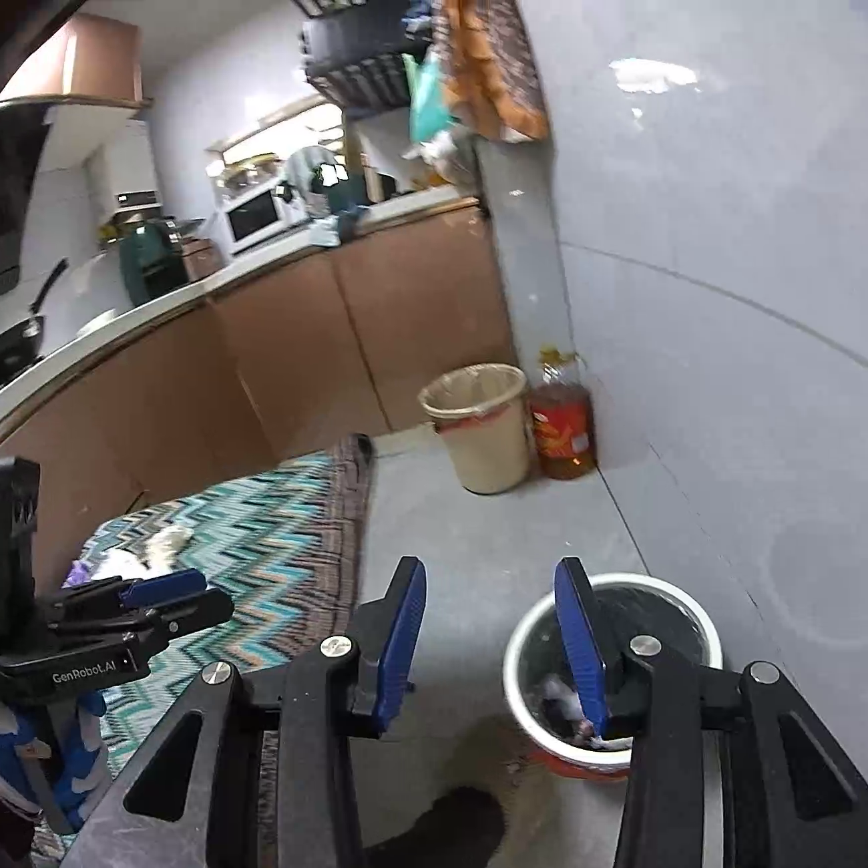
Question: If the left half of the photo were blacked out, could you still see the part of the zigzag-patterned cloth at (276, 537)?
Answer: No

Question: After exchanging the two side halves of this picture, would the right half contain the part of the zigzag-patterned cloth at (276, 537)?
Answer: Yes

